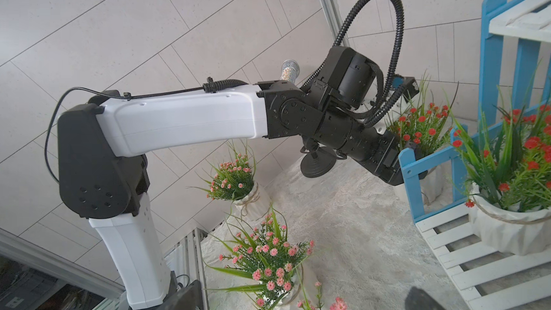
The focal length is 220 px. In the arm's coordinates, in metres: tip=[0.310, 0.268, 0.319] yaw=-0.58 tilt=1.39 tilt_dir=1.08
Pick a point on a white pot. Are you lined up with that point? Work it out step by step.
White pot: at (518, 232)
Where the gripper would land if it went straight down: below the picture
Gap right in the picture ~ 0.189 m
Gap up in the picture ~ 0.132 m
Picture right, in the arm's axes = (cos(yaw), sin(yaw)) = (cos(-0.58), sin(-0.58)) = (0.836, -0.548)
Picture up, in the arm's axes = (-sin(yaw), cos(yaw)) = (0.548, 0.836)
Move = gap right * picture right + gap up * picture up = 0.189 * (0.836, -0.548) + 0.132 * (0.548, 0.836) = (0.230, 0.007) m
Target = tip + move = (0.310, 0.268) + (0.230, 0.007) = (0.540, 0.275) m
Length of the move = sqrt(0.230**2 + 0.007**2) = 0.230 m
Lined up (within 0.02 m)? 0.230 >= 0.02, so no
